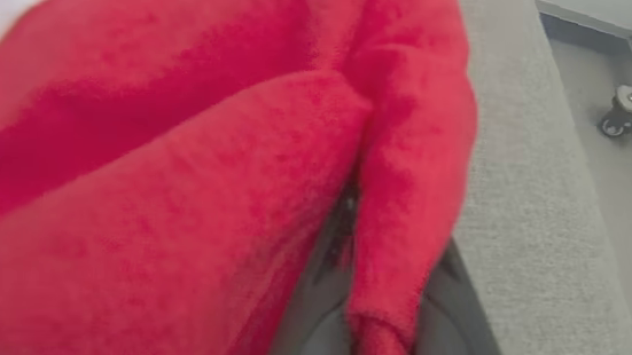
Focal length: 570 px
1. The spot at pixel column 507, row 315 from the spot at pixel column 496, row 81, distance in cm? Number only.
10.1
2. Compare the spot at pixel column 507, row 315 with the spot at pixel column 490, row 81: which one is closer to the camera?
spot at pixel column 507, row 315
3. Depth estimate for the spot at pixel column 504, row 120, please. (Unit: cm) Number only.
21.9
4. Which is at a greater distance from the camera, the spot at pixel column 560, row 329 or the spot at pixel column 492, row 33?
spot at pixel column 492, row 33
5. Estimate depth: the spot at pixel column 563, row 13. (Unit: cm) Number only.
77.6
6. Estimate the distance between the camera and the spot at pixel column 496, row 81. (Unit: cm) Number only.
23.0
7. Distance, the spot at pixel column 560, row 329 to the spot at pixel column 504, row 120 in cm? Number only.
8.3
